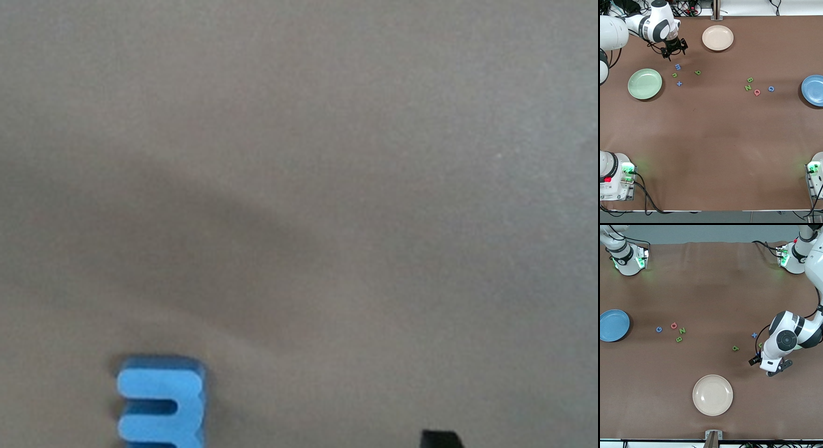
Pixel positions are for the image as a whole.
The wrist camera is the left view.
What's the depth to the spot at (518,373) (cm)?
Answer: 21.5
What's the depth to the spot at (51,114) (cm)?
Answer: 18.8
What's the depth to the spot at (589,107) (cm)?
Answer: 19.5
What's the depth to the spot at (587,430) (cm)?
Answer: 22.1
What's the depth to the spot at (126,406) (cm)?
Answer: 21.0
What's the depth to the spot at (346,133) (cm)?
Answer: 19.4
